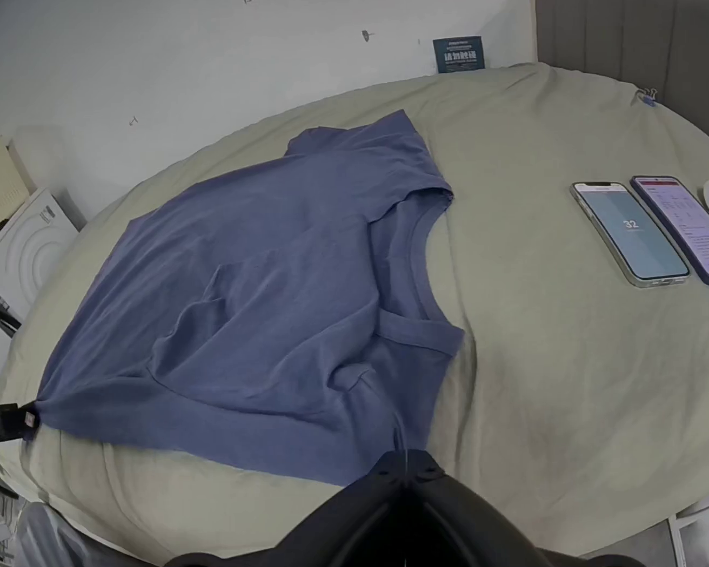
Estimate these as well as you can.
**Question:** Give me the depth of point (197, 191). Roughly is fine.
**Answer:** Roughly 53 cm

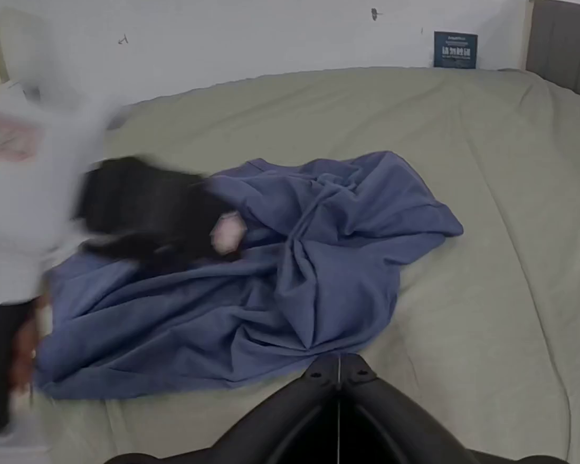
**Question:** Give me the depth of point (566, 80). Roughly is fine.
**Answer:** Roughly 55 cm

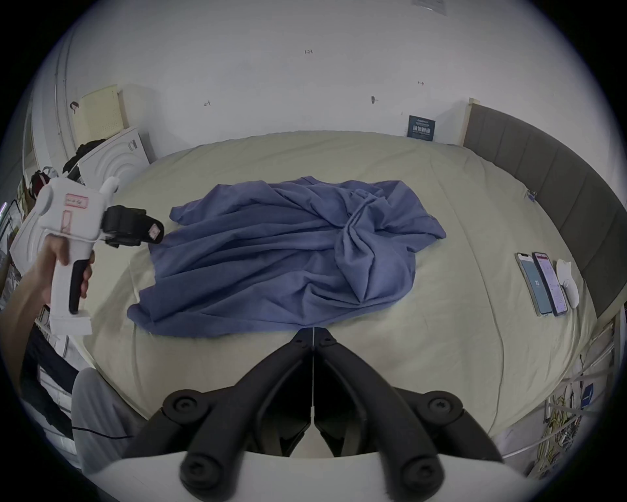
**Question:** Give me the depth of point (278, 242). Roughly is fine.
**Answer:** Roughly 25 cm

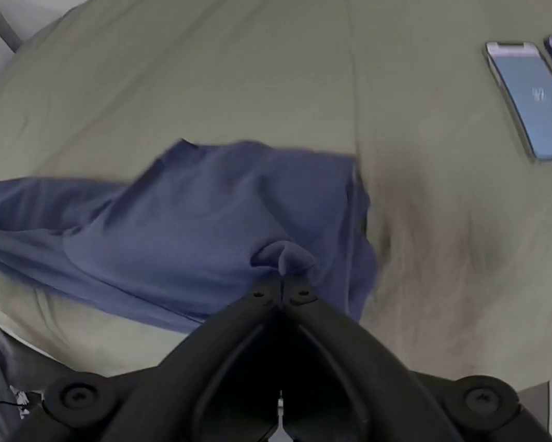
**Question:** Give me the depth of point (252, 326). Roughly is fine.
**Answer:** Roughly 8 cm

